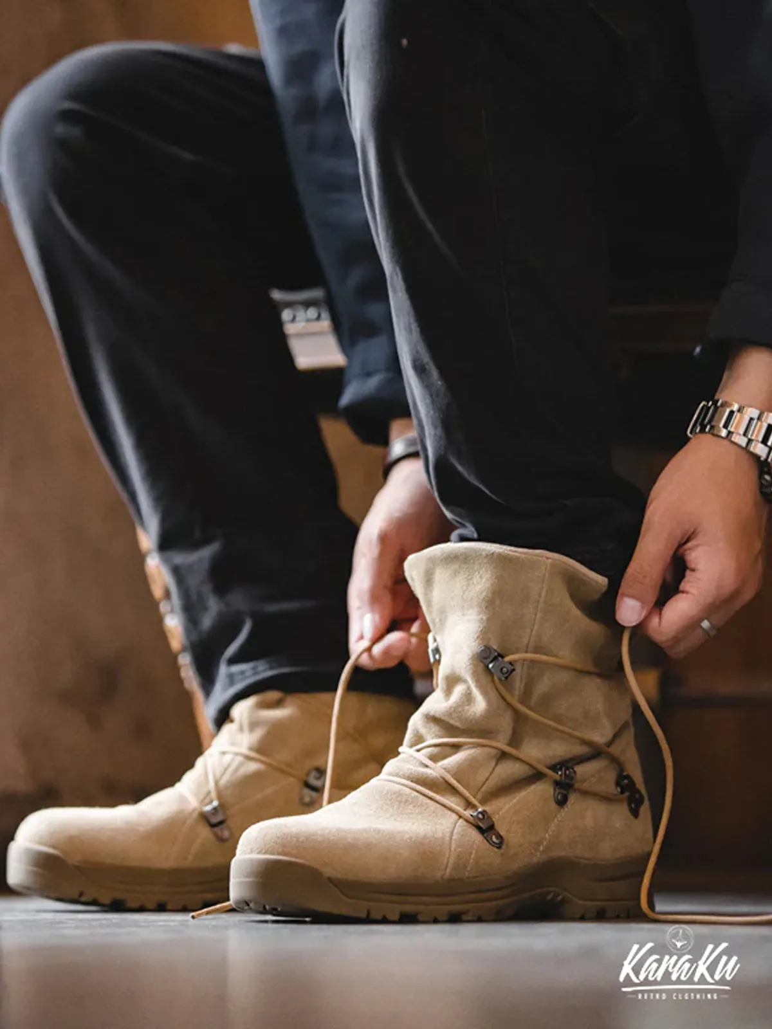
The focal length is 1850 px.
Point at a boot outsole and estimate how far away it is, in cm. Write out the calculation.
Position in the image: (435, 905)
Edge pixels: (231, 892), (635, 895)
Size in pixels = sqrt((635 - 231)**2 + (895 - 892)**2) = 404 px
Real size ~ 28.0 cm
Depth = focal length * real size / size in pixels = 1850 * 28.0 / 404 = 128.2 cm
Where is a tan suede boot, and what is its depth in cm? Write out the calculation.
Position in the image: (484, 766)
Edge pixels: (367, 917), (605, 581)
Size in pixels = sqrt((605 - 367)**2 + (917 - 581)**2) = 412 px
Real size ~ 29.5 cm
Depth = focal length * real size / size in pixels = 1850 * 29.5 / 412 = 132.5 cm
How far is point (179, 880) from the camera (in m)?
1.490
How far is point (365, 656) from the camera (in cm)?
151.9
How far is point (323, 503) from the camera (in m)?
1.637
